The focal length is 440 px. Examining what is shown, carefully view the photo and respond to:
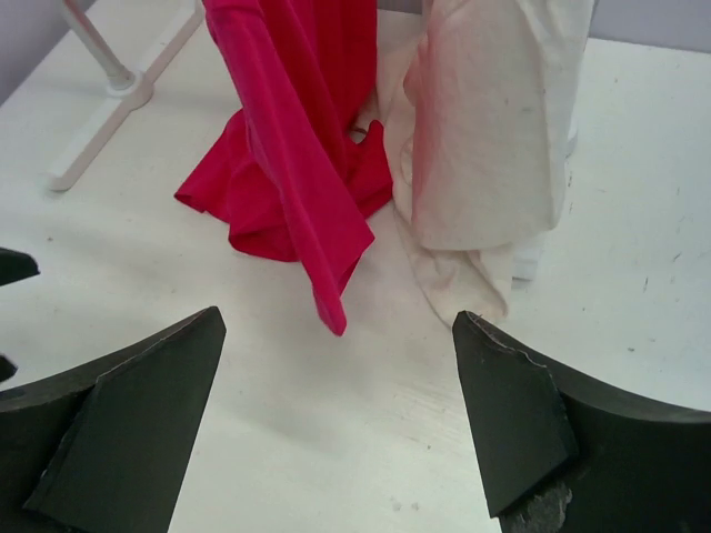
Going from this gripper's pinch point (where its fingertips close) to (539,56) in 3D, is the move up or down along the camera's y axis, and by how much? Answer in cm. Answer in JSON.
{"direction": "up", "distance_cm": 11.6}

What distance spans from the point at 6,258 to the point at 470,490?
0.378 metres

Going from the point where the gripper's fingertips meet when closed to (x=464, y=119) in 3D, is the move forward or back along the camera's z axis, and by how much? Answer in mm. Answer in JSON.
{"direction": "forward", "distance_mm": 106}

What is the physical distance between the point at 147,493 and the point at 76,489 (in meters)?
0.028

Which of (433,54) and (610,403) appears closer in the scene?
(610,403)

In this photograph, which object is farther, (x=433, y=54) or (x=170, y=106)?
(x=170, y=106)

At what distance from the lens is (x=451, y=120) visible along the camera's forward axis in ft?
0.869

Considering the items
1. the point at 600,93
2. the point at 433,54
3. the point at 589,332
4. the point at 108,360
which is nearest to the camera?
the point at 108,360

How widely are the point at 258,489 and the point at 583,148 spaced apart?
49.0 cm

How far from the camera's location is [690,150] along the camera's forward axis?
46.7 cm

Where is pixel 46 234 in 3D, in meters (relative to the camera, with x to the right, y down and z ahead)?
(-0.393, -0.048, 0.546)

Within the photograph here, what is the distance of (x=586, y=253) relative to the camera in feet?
1.427

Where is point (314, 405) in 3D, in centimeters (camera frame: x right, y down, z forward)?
(-3.9, 12.5, 40.9)

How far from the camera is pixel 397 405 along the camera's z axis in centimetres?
39.9

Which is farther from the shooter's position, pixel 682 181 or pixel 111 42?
pixel 111 42

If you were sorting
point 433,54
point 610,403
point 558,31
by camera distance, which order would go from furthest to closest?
point 433,54 → point 558,31 → point 610,403

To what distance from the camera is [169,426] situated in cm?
10.9

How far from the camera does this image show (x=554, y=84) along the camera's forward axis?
211 mm

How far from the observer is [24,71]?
710mm

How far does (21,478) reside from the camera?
0.062m

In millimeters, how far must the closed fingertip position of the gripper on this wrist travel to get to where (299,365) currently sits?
292

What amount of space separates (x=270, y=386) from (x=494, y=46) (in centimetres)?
34.3

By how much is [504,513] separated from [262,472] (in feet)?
1.097

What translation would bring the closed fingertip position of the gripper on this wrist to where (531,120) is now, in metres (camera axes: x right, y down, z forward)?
(0.101, -0.099, 0.084)

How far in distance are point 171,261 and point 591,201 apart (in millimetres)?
470

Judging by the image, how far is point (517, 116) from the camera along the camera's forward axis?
0.234 m

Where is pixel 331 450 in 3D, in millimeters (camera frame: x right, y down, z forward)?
(-22, 160, 390)
